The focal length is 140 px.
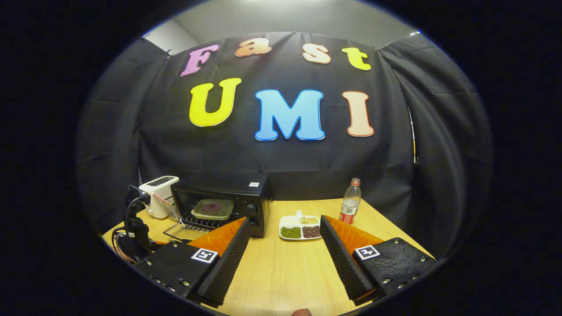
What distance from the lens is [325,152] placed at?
63.7cm

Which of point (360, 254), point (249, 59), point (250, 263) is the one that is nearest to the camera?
point (360, 254)

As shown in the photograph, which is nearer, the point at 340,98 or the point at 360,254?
the point at 360,254

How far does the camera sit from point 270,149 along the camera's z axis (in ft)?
2.091

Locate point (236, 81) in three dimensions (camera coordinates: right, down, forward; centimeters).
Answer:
(-23.2, -46.1, 57.4)

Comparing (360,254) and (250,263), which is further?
(250,263)

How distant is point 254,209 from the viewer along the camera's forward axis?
36.8 centimetres

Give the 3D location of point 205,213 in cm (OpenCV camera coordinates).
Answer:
(-25.8, 19.6, 39.0)

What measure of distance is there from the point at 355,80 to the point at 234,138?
29.41 inches

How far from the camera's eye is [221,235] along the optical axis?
0.322 ft

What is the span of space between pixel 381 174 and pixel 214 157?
2.992 feet

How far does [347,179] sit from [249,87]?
28.32 inches

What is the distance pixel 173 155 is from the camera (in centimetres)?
64.8

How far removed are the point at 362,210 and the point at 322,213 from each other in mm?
210

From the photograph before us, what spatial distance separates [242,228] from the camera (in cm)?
11.8

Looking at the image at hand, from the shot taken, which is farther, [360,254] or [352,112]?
[352,112]

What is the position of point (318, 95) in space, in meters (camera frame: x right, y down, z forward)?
(0.172, -0.362, 0.587)

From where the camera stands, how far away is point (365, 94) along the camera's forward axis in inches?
23.11

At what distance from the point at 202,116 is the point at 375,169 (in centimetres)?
97.6

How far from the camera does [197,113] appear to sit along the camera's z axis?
0.601m

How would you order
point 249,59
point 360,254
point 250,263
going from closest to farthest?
point 360,254, point 250,263, point 249,59

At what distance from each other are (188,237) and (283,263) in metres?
0.327

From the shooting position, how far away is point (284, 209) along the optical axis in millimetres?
613
